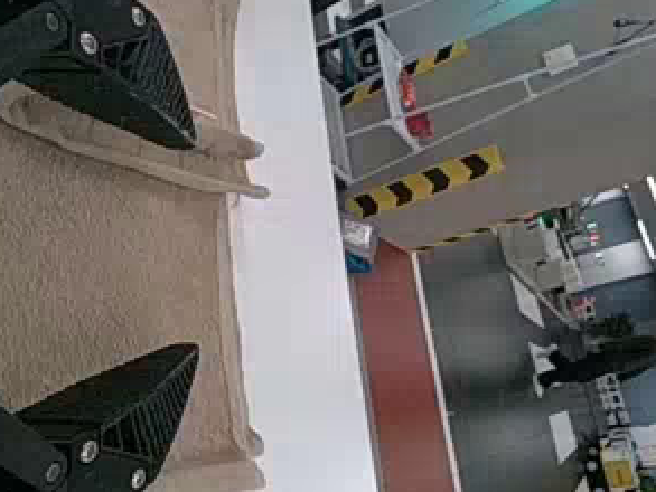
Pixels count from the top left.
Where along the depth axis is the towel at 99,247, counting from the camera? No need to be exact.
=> 0.25m.
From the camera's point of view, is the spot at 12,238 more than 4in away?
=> Yes.
